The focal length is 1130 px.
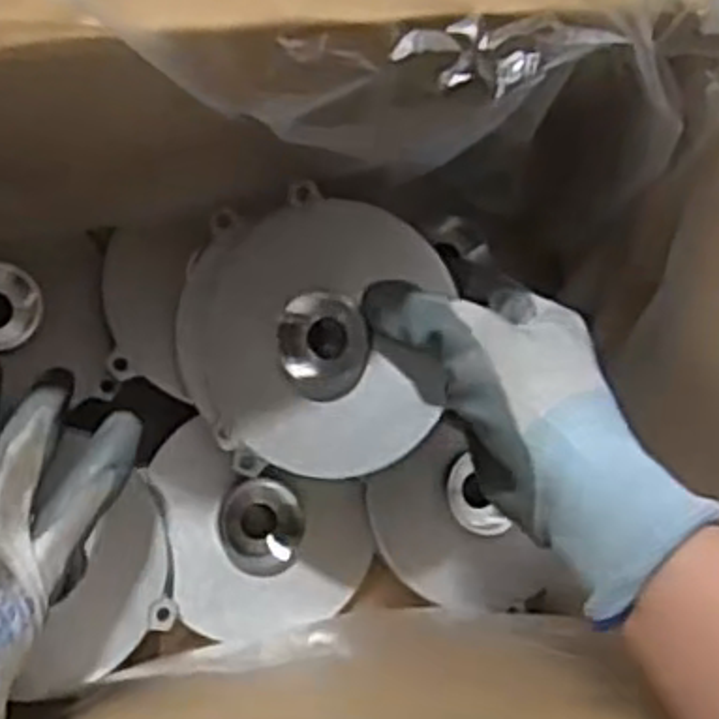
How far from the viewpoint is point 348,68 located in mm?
347

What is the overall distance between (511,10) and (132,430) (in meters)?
0.222

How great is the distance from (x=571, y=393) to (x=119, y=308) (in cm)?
22.2

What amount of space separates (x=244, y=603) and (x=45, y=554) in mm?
123

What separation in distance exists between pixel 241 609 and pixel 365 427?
0.398 feet

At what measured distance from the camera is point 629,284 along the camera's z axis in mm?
461

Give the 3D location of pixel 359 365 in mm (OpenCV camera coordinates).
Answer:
(0, 2, 453)

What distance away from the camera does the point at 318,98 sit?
355 mm

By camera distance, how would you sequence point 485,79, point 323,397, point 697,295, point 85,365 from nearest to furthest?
point 485,79, point 697,295, point 323,397, point 85,365

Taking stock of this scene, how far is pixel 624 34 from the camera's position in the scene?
1.154 ft

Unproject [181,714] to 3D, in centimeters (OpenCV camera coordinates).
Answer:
(-7.6, 15.1, 48.2)

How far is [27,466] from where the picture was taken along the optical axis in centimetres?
43.3

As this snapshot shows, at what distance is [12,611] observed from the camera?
40.4cm

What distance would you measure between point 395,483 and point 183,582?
10.8 cm

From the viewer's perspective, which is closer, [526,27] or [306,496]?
[526,27]

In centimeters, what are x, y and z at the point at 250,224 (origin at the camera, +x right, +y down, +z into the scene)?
(-4.7, -5.8, 48.5)

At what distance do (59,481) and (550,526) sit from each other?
194 mm

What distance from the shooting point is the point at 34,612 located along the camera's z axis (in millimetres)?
414

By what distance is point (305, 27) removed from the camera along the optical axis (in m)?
0.337

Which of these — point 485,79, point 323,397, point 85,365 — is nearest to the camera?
point 485,79

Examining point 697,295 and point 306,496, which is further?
point 306,496

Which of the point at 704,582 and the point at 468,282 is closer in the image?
the point at 704,582

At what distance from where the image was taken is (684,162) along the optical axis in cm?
41.0
